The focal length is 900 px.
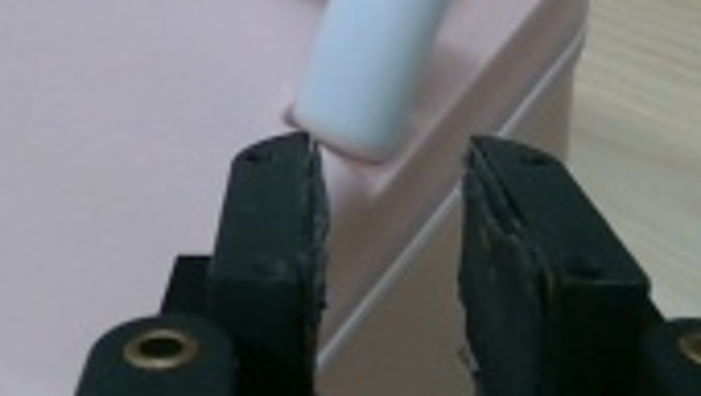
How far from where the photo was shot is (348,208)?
0.493ft

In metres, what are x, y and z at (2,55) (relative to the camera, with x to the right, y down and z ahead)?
(-0.071, -0.029, 0.177)

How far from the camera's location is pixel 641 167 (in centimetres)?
31.9

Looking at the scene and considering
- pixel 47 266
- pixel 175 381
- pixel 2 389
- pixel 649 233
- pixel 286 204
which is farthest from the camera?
pixel 649 233

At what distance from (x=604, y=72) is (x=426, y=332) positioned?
0.185m

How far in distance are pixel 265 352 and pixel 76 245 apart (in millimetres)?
80

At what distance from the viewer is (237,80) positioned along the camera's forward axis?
6.53 inches

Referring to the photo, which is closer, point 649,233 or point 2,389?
point 2,389

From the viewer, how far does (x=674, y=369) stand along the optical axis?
0.227 ft

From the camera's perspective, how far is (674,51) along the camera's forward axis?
0.344 m

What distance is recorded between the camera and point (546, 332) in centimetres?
7.6

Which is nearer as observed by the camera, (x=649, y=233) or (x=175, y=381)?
(x=175, y=381)

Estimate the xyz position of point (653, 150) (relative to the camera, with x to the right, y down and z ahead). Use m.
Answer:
(0.107, -0.017, 0.321)

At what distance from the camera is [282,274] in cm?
7.6

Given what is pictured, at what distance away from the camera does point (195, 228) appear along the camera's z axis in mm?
145

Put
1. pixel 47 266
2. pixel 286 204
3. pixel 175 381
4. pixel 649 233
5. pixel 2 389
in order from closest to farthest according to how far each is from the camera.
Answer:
pixel 175 381
pixel 286 204
pixel 2 389
pixel 47 266
pixel 649 233

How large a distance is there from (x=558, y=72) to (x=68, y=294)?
106 mm

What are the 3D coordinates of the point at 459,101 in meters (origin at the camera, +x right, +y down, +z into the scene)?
(0.019, -0.017, 0.161)

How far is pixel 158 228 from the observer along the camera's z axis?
14.6 cm

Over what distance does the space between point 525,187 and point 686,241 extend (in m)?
0.228

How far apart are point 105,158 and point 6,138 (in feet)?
0.071

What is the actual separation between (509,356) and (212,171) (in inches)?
3.22

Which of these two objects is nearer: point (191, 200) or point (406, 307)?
point (191, 200)
